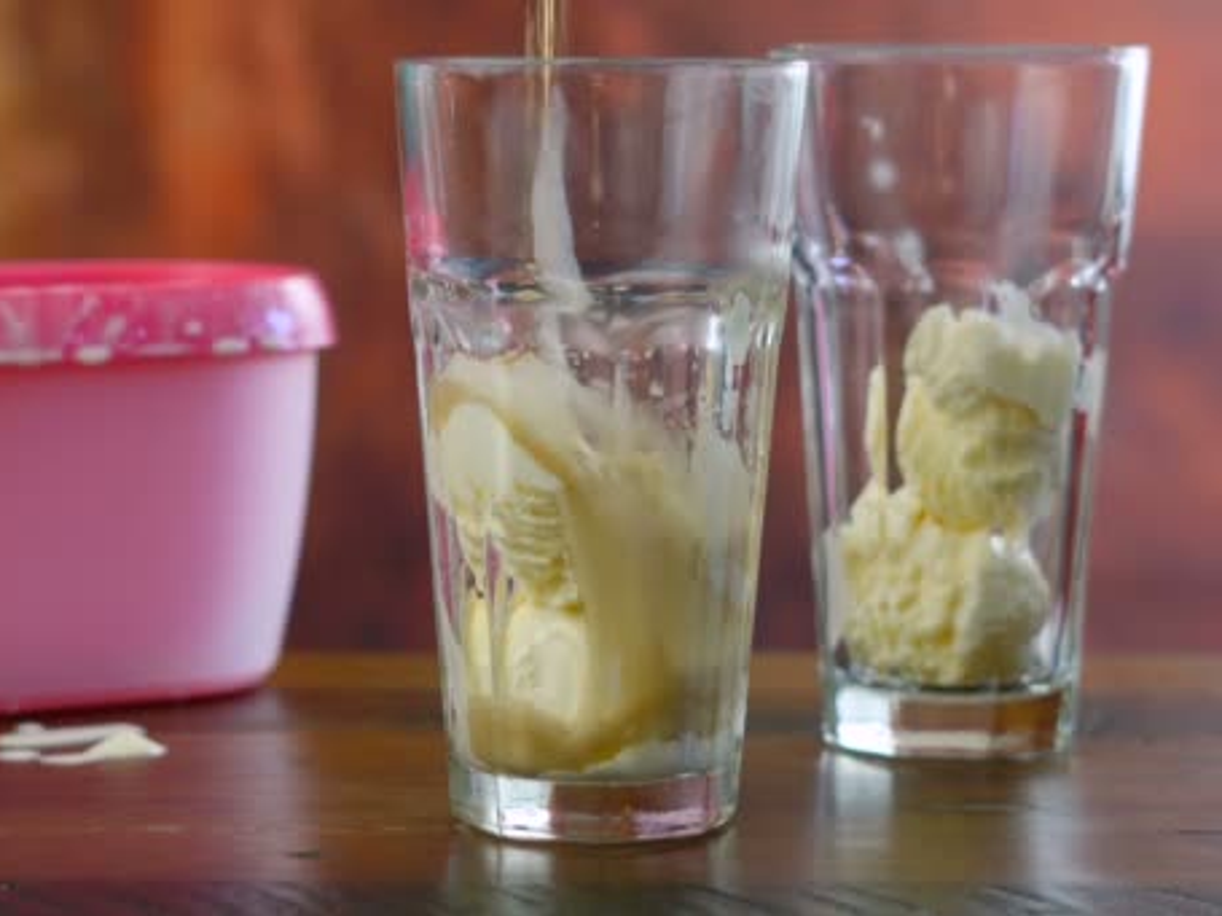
In the real world, how long is the drinking glass seen at <597, 420>?

About 160 millimeters.

The glass base seen at <592, 807> length?

About 58 millimeters.

Whats the length of the glass rim seen at <594, 65>

About 81 millimeters.

Is the drinking glass seen at <597, 420> small enough across to fit a 30 millimeters opening?

No.

What is the distance between the camera and the glass rim seen at <594, 65>?

About 768 millimeters.

What's the length of the vector from the drinking glass seen at <597, 420> to the glass base seen at <592, 807>?

About 79 millimeters.

Tell me the distance from the camera to the drinking glass seen at <597, 420>.

About 789 millimeters.

